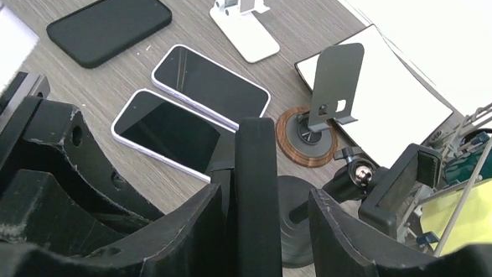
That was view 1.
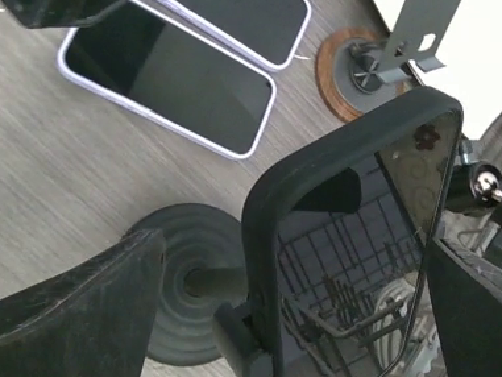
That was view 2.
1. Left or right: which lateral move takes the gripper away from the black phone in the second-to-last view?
Right
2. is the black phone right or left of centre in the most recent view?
Right
